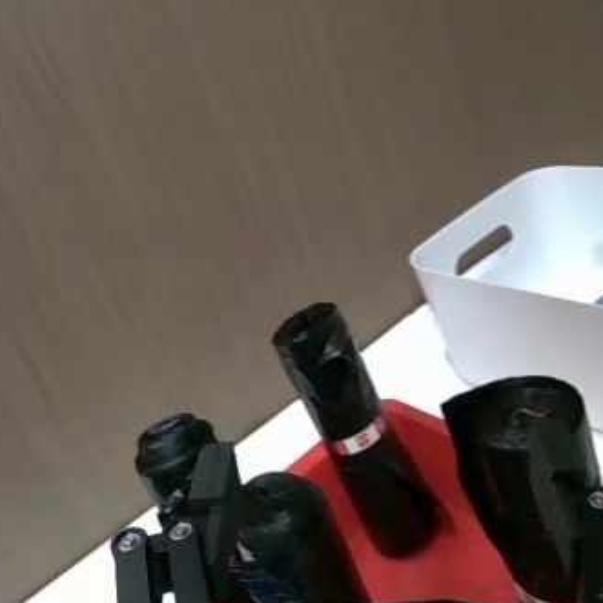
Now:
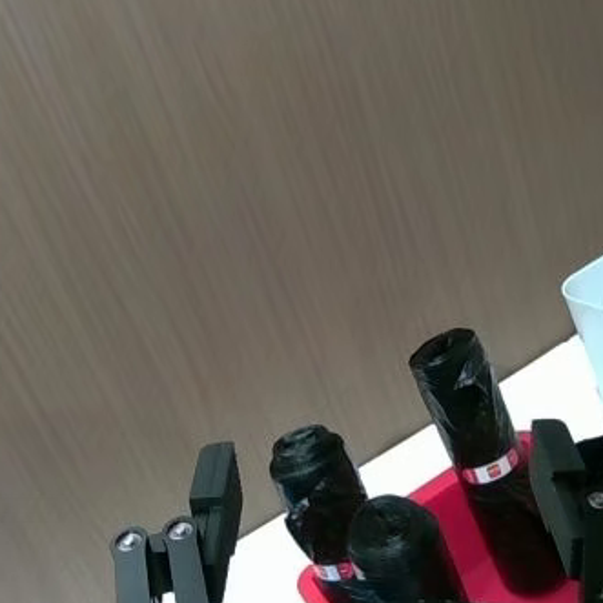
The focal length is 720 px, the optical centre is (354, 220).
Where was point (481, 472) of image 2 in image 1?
[351, 443]
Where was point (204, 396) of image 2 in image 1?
[48, 399]
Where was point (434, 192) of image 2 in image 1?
[281, 171]
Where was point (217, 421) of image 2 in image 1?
[64, 425]
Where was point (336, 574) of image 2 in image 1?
hidden
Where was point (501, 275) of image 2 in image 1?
[350, 252]
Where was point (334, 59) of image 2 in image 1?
[172, 35]
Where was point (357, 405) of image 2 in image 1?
[214, 393]
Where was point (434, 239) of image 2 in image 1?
[283, 219]
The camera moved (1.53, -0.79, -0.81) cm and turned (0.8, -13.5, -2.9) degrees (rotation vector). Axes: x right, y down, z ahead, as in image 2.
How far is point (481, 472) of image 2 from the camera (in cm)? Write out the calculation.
In image 1: (351, 443)
Lens distortion: small
Without the rotation = (351, 443) rotated by (-0.8, 13.5, 2.9) degrees = (512, 464)
Disparity in x = 512 - 481 = 31 px
Pixels from centre = 512 - 354 = 158 px
Depth = (focal length · move right - pixels from centre · move ahead) / disparity = (720 · 1.53 - 158 · (-0.81)) / 31 = (1101.6 - (-127.98)) / 31 = 1229.58 / 31 = 39.7 cm
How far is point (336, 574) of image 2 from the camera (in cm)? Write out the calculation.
In image 1: hidden, so can't triangulate
Depth ≈ 37.1 cm
